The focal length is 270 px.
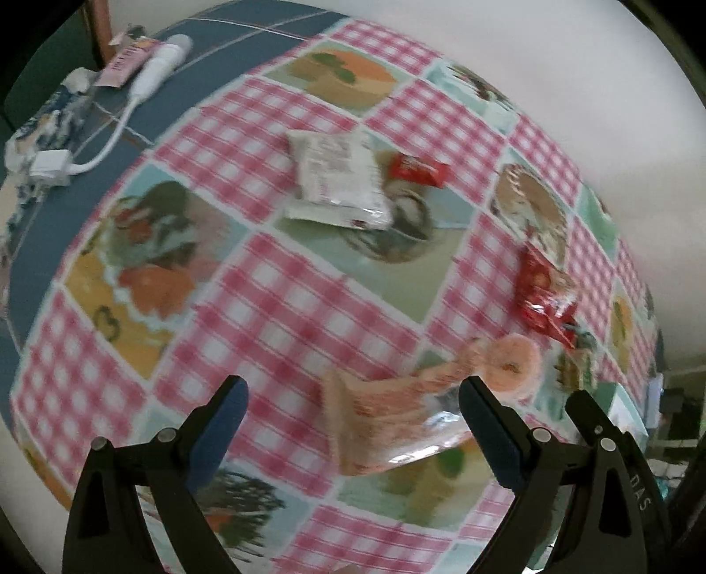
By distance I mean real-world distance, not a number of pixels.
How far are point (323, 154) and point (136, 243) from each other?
0.458 ft

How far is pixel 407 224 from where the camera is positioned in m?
0.18

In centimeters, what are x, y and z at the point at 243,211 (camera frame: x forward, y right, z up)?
(15.7, -7.0, 5.9)

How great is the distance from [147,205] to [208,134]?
7.4 cm

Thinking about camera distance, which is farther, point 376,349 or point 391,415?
point 376,349

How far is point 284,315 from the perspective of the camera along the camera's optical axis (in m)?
0.15

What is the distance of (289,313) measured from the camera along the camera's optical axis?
15.3 centimetres

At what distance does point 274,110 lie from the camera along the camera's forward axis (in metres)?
0.18

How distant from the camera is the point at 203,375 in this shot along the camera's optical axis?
13.5 cm

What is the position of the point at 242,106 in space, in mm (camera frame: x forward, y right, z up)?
(171, -92, 167)

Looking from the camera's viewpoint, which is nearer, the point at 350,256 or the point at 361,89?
the point at 350,256

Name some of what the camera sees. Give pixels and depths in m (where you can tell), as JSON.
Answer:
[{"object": "white sachet", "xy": [335, 176], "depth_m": 0.154}, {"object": "pink packet", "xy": [125, 59]}, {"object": "orange carton", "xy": [388, 415], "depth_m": 0.114}, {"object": "red bag", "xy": [542, 296], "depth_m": 0.158}]

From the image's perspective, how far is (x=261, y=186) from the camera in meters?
0.16

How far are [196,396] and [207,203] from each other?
121mm

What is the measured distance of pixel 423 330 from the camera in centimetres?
17.0

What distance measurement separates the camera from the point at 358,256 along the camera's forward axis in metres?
0.17

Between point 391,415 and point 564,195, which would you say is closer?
point 391,415

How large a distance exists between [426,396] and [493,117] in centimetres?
30.8
